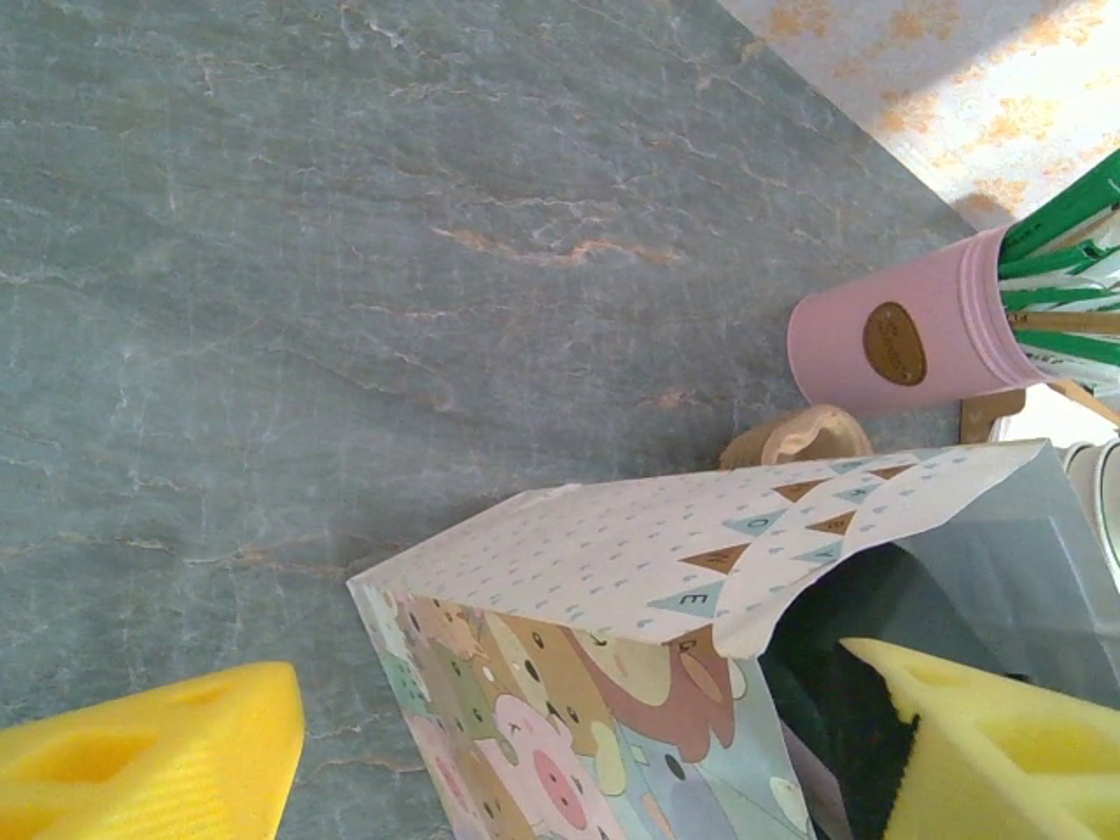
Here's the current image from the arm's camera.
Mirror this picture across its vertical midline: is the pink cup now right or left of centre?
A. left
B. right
A. left
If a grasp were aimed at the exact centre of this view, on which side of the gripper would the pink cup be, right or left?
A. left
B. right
B. right
